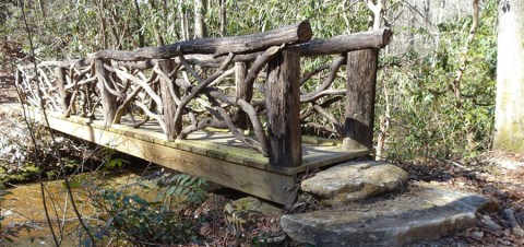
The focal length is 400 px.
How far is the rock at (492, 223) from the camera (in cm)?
268.8
